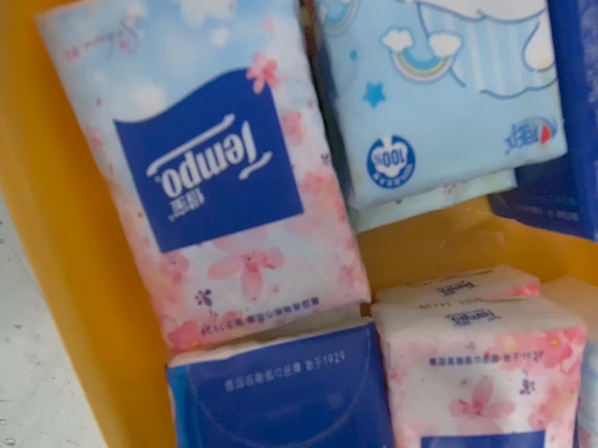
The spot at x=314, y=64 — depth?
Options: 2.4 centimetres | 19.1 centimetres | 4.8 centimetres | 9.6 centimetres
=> 9.6 centimetres
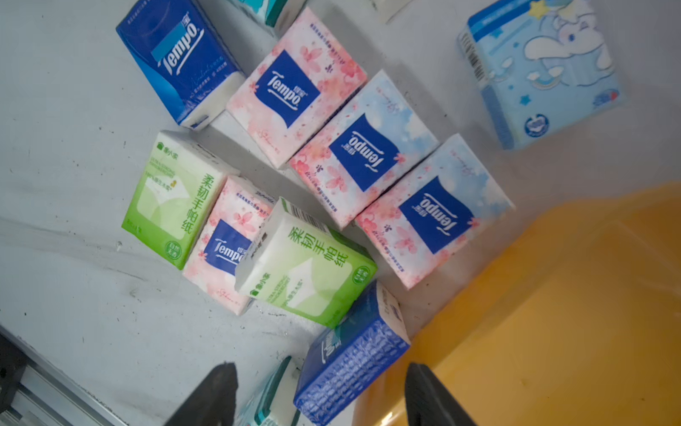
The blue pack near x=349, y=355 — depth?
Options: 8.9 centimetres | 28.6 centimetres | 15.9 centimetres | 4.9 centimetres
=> 15.9 centimetres
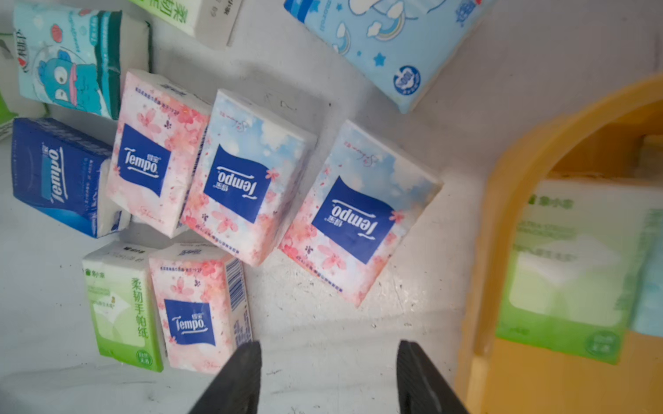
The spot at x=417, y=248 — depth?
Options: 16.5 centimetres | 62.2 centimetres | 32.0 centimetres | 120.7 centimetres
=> 16.5 centimetres
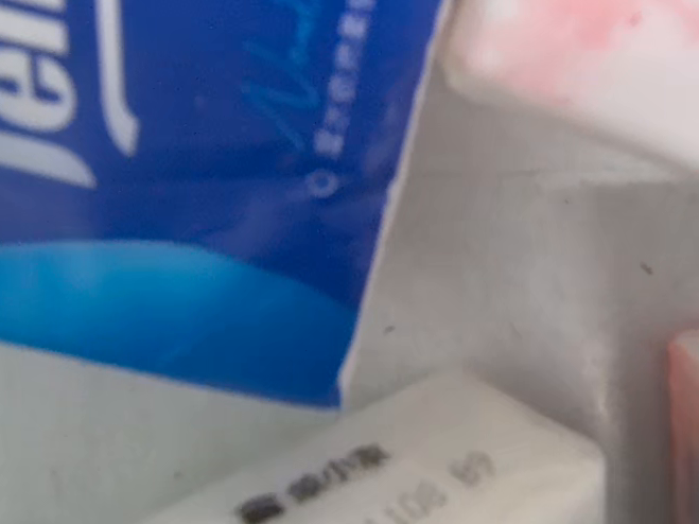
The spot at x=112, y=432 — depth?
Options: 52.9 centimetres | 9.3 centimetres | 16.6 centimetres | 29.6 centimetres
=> 9.3 centimetres
